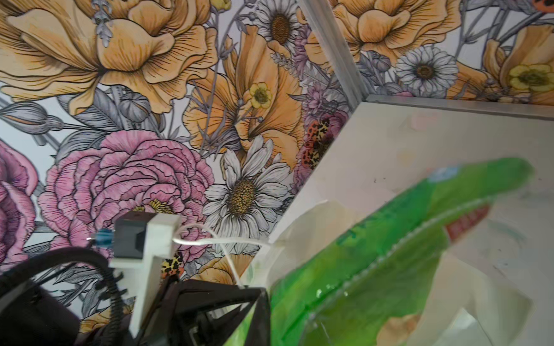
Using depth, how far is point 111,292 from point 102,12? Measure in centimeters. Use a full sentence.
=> A straight line from point 111,292 to point 102,12 would be 40.1cm long.
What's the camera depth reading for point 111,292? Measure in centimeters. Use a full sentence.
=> The camera depth at point 111,292 is 17.1cm.
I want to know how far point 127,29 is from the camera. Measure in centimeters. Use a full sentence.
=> The range from the camera to point 127,29 is 36.7cm.
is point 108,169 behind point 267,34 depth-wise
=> Nope.
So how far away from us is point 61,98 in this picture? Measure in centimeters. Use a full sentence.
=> Seen from the camera, point 61,98 lies at a depth of 34.5cm.
